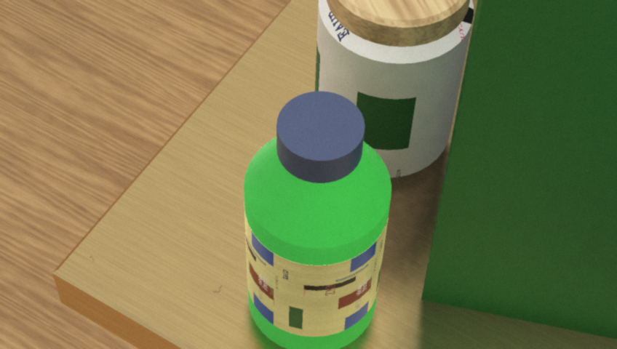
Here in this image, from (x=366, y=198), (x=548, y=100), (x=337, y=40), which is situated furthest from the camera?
(x=337, y=40)

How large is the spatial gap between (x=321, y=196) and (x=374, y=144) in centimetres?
10.4

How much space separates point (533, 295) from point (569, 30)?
153mm

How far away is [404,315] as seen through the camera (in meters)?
0.486

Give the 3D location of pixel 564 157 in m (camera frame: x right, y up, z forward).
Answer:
(0.087, 0.006, 0.395)

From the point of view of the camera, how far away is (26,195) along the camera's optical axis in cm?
161.8

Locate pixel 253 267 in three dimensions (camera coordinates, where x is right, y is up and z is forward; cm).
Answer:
(-2.1, -3.6, 44.6)

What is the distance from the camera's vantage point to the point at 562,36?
1.147 feet

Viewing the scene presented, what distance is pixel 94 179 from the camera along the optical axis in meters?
1.637

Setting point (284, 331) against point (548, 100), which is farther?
point (284, 331)

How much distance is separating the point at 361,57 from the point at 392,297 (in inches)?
4.09

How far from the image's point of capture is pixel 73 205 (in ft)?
5.283

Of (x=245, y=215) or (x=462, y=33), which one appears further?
(x=462, y=33)

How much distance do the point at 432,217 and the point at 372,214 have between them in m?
0.107

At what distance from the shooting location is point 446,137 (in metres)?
0.522

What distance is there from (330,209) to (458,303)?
108 mm

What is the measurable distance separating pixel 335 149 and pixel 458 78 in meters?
0.117

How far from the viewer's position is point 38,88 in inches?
68.10

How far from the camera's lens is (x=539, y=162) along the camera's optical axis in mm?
400

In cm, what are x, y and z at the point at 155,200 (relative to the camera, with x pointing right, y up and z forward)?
(-6.8, -1.1, 51.7)

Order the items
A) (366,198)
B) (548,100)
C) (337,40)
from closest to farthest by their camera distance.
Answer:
(548,100) < (366,198) < (337,40)

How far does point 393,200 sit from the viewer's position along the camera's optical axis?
1.707 ft

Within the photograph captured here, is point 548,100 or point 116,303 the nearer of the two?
point 548,100
